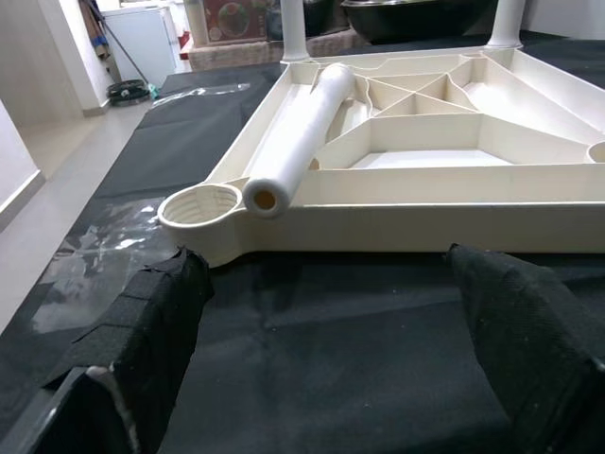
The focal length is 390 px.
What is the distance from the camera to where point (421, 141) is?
0.344m

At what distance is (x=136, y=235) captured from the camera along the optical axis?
0.915 feet

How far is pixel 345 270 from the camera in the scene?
224 mm

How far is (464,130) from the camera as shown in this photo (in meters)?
0.336

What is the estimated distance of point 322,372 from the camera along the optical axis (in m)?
0.170

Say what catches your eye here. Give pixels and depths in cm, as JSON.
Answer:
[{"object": "socket", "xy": [199, 208], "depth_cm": 25.7}]

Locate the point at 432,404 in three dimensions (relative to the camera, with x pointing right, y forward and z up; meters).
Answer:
(0.049, 0.153, -0.070)

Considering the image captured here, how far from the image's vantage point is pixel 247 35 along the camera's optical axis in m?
1.086

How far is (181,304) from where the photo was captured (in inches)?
3.27

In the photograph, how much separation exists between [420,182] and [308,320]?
0.117 meters

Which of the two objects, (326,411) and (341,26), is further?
(341,26)

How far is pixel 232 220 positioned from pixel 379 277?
9.0cm

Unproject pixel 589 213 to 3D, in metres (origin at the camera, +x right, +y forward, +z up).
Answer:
(0.149, 0.204, 0.008)

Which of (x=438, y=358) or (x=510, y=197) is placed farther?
(x=510, y=197)

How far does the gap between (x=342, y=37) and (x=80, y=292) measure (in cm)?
104.6

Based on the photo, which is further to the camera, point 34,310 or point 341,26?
point 341,26

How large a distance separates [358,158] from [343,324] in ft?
0.596

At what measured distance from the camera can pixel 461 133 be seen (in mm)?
337
